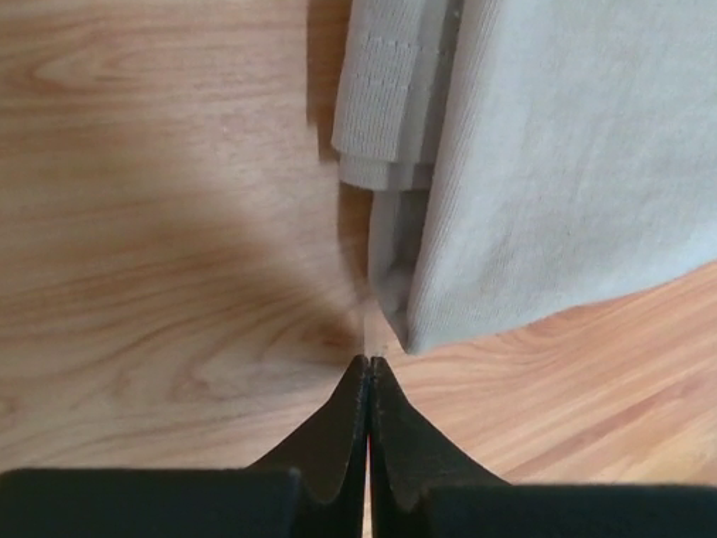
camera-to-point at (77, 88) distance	9.1 centimeters.
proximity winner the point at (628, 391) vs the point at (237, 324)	The point at (237, 324).
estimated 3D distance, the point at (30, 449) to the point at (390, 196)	9.4 centimeters.
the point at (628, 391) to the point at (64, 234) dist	23.8 centimeters.
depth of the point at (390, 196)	11.8 centimeters.
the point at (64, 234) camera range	10.0 centimeters.
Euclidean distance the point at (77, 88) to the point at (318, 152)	4.5 centimeters.
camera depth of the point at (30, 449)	11.7 centimeters.
